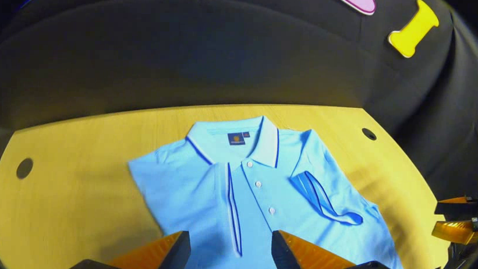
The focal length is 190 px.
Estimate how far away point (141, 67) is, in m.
0.229
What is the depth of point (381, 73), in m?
0.383
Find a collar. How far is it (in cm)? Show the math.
Pixel: (264, 154)
Opposite edges: (186, 137), (278, 142)
Span in the image = sqrt((278 - 186)^2 + (142 - 137)^2) = 92 px
Actual span: about 16.4 cm
Depth = focal length * actual span / span in the image = 190 * 16.4 / 92 = 33.9 cm
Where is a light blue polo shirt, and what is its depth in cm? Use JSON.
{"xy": [248, 180], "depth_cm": 27.0}
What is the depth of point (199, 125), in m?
0.334
